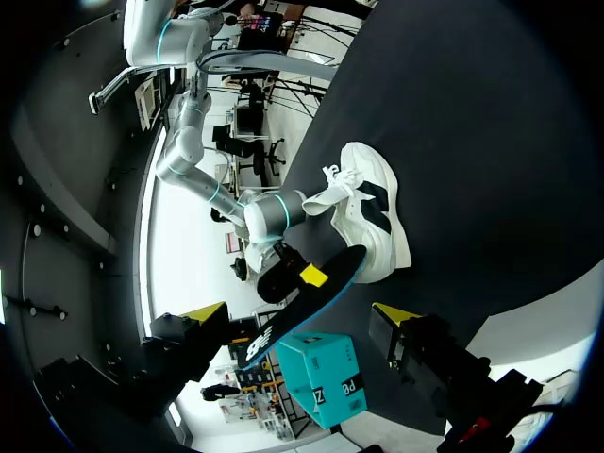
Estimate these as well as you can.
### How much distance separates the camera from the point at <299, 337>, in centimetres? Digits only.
69.2

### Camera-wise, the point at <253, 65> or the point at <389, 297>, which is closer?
point at <389, 297>

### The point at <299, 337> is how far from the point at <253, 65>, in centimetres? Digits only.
120.0

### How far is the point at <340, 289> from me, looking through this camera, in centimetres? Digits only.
24.2

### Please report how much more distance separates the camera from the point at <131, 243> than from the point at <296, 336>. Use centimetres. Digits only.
168.0

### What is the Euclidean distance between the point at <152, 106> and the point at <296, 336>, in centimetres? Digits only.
479.7

